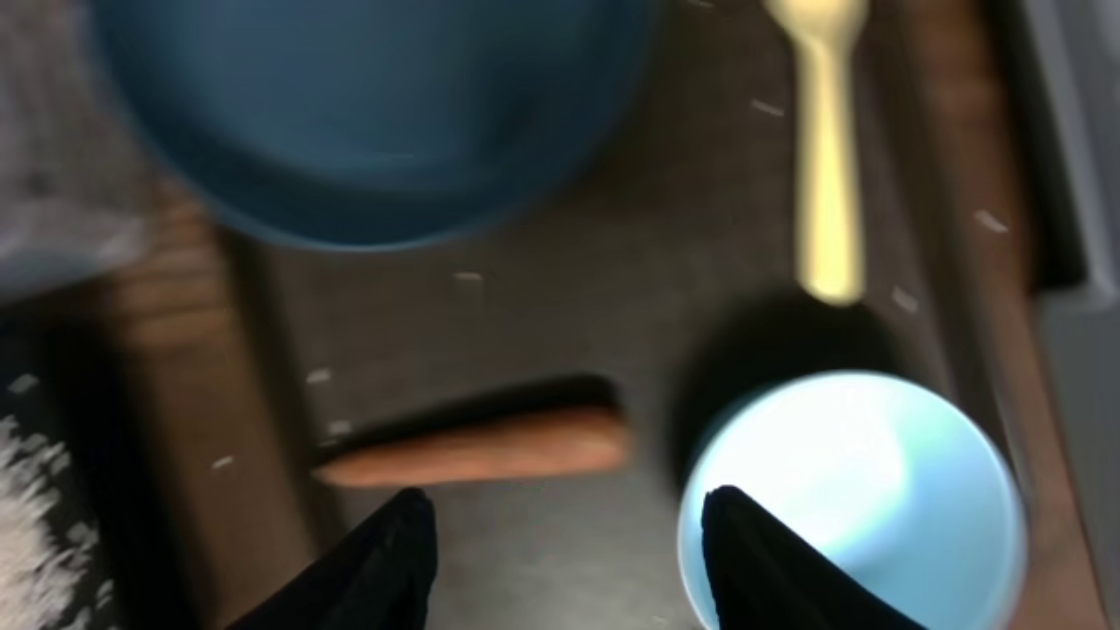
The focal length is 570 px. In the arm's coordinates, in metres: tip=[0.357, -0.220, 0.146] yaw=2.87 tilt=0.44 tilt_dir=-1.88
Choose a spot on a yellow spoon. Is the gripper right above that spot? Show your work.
Yellow spoon: pixel (823, 235)
Spot straight below the gripper: (554, 389)
Error right in the image ~ 0.111 m
Error up in the image ~ 0.068 m
Image right, in the arm's axes = (cos(yaw), sin(yaw)) = (cos(2.87), sin(2.87)) = (-0.963, 0.268)
Image up, in the arm's axes = (-sin(yaw), cos(yaw)) = (-0.268, -0.963)
Move = error right * image right + error up * image up = 0.111 * (-0.963, 0.268) + 0.068 * (-0.268, -0.963) = (-0.125, -0.036) m
New position = tip + move = (0.357, -0.220) + (-0.125, -0.036) = (0.232, -0.256) m
Distance to move = sqrt((-0.125)**2 + (-0.036)**2) = 0.130 m
Lined up (within 0.02 m)? 0.130 >= 0.02, so no
